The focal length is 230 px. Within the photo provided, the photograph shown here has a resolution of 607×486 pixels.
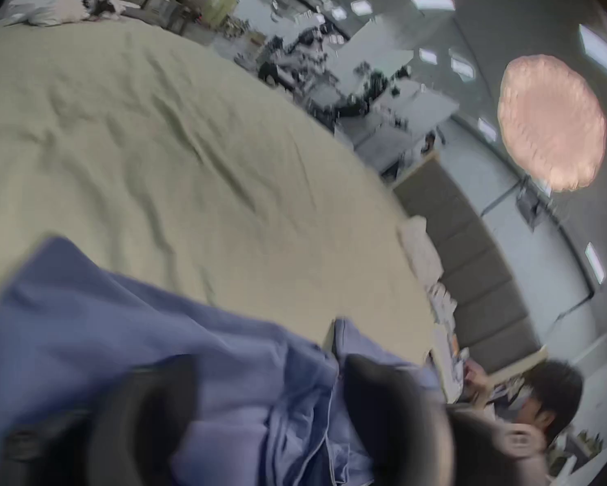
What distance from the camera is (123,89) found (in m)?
0.201

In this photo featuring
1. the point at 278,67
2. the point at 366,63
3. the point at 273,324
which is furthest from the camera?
the point at 366,63

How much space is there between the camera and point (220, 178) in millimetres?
245

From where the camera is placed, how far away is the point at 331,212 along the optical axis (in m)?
0.426

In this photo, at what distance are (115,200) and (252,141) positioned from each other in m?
0.269

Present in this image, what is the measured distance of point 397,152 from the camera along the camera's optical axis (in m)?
2.756

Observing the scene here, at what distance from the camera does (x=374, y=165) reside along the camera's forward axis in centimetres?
306.5

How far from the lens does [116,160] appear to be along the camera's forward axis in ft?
0.493

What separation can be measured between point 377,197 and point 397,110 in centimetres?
312.7

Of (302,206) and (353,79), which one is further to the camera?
(353,79)

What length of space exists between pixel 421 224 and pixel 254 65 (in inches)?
189.00

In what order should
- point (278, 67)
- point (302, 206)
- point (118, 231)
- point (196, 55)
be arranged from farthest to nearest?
1. point (278, 67)
2. point (196, 55)
3. point (302, 206)
4. point (118, 231)

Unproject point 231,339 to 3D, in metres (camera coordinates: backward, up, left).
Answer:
(-0.141, -0.065, 0.047)

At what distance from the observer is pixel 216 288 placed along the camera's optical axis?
167 millimetres

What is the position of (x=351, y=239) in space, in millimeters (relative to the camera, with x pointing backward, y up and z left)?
(-425, 8, -90)

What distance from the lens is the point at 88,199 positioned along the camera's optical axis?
0.117 meters

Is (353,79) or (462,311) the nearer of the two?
(462,311)

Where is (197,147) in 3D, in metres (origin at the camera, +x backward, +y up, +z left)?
(-0.243, 0.117, 0.124)

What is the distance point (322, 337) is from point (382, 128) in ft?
12.190

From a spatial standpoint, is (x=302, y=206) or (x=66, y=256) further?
(x=302, y=206)

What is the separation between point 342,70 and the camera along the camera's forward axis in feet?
15.151

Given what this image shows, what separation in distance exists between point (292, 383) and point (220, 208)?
0.174 metres

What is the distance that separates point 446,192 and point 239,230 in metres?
1.207
